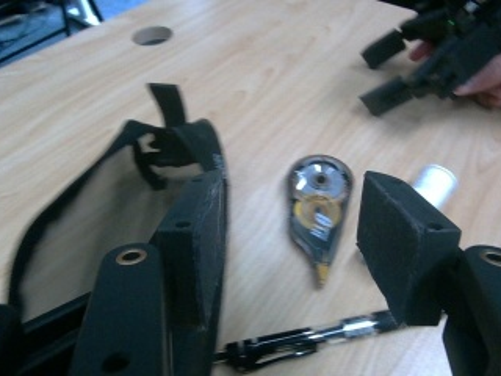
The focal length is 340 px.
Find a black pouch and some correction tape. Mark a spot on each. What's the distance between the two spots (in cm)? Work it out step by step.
Black pouch: pixel (166, 166), depth: about 24.8 cm
Correction tape: pixel (317, 209), depth: about 23.4 cm
Difference across the image: about 11.1 cm
Depth difference = 24.8 - 23.4 = 1.4 cm
Distance = sqrt(difference across the image^2 + depth difference^2) = sqrt(11.1^2 + 1.4^2) = 11.2 cm
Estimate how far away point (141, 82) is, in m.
0.358
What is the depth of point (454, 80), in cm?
25.8
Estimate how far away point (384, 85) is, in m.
0.292
